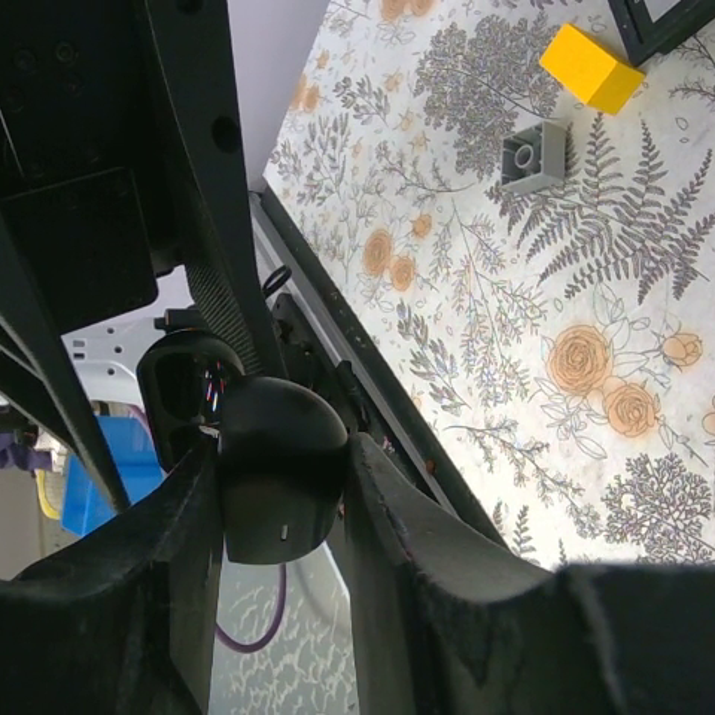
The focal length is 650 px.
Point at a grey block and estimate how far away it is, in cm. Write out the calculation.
Position in the image: (535, 167)
Edges: (532, 192), (535, 125)
Apparent size = sqrt((535 - 532)**2 + (192 - 125)**2) = 67 px
Actual size ~ 3.8 cm
Depth = focal length * actual size / apparent size = 650 * 3.8 / 67 = 36.9 cm
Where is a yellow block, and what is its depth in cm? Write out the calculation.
Position in the image: (578, 63)
Edges: (551, 45), (627, 97)
Apparent size = sqrt((627 - 551)**2 + (97 - 45)**2) = 92 px
Actual size ~ 5.2 cm
Depth = focal length * actual size / apparent size = 650 * 5.2 / 92 = 36.7 cm
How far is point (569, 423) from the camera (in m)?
0.361
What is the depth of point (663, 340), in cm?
31.7
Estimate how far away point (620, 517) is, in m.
0.330
